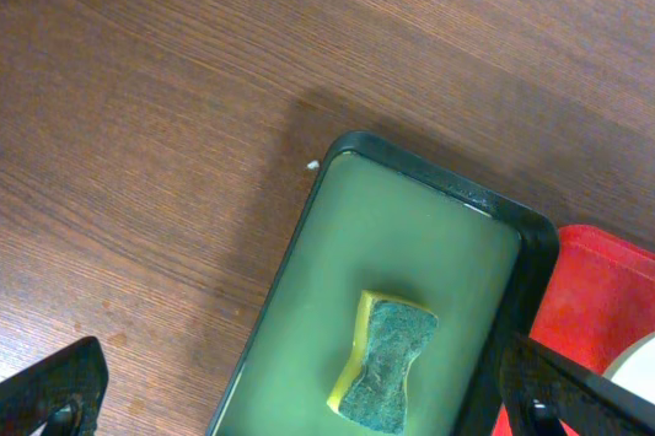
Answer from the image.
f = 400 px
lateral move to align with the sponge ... Right 6.5 cm
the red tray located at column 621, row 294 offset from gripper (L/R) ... Right 27.0 cm
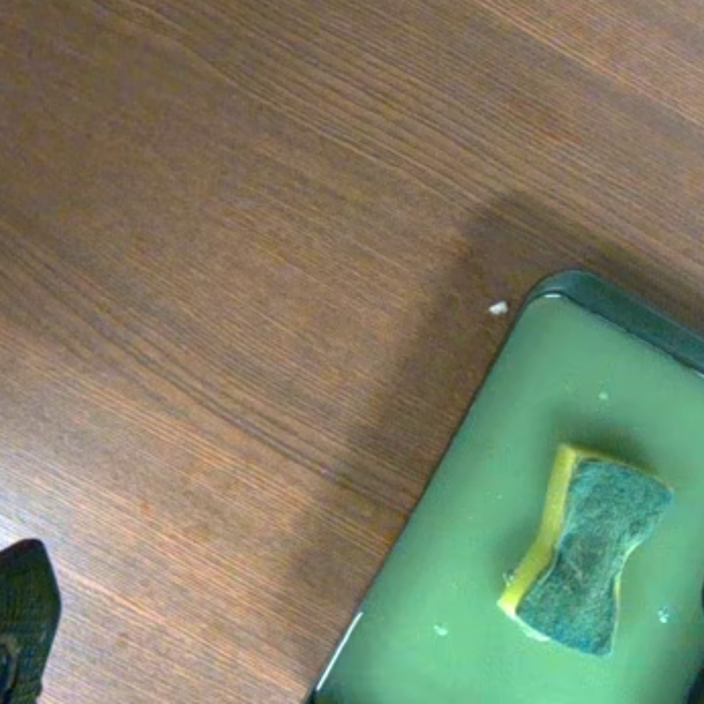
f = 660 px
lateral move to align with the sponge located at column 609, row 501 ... Right 11.0 cm
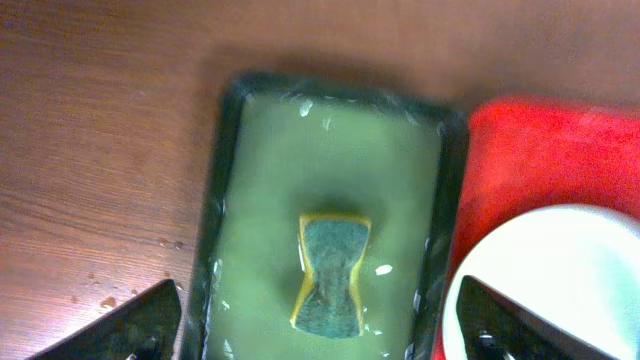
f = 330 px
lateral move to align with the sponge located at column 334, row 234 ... Right 1.0 cm
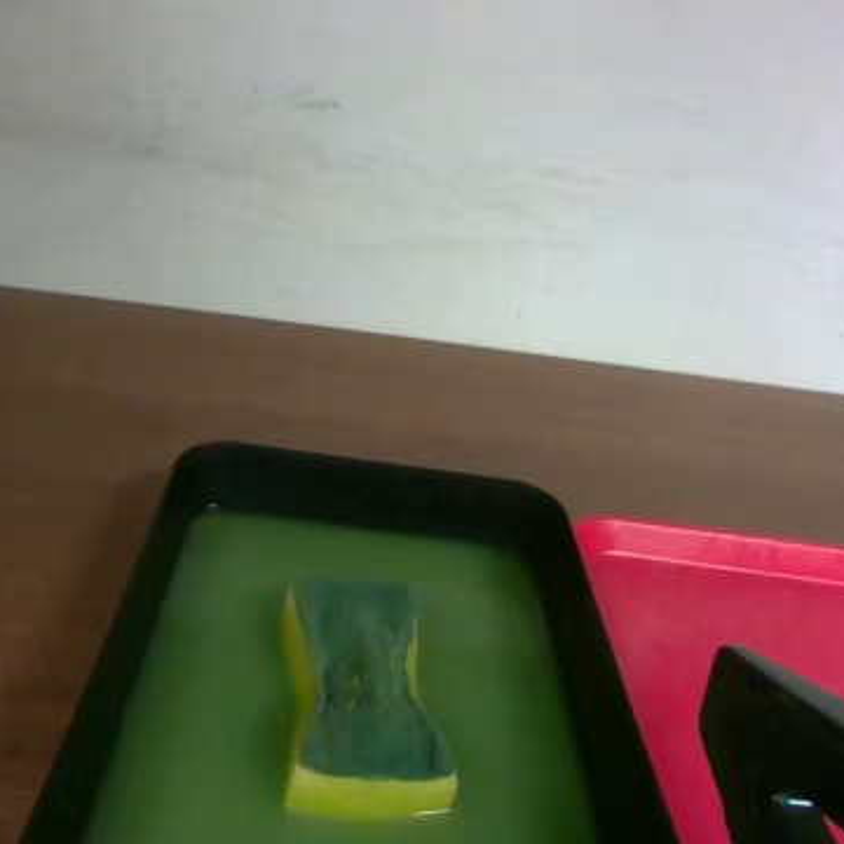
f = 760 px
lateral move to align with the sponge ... Right 1.2 cm
